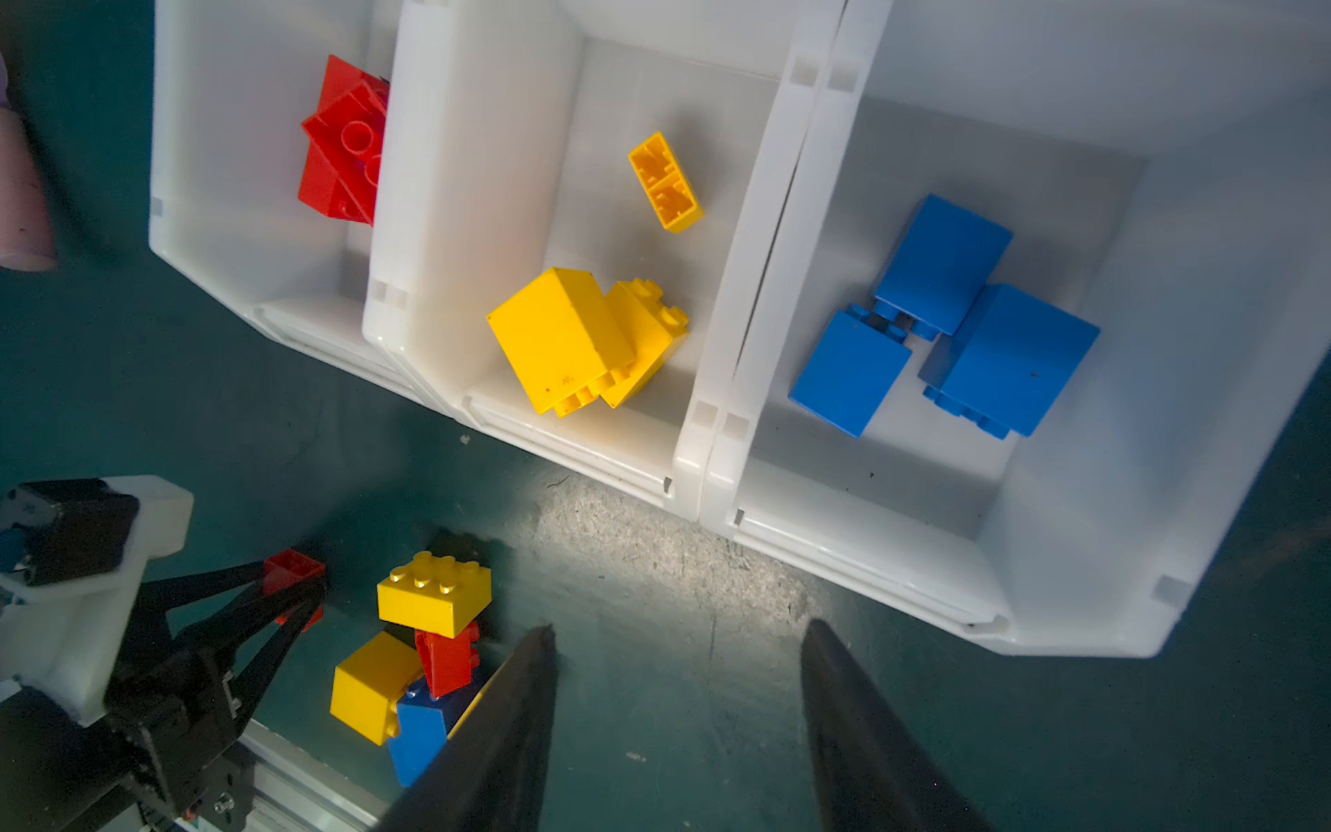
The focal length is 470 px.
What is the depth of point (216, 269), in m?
0.205
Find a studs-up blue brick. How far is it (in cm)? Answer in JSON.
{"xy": [950, 252], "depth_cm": 16.8}
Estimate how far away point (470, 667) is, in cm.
25.4
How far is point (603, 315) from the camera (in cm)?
17.8
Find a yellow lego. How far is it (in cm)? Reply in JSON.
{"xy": [371, 680], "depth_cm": 26.7}
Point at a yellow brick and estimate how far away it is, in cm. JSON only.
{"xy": [437, 591], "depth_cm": 24.4}
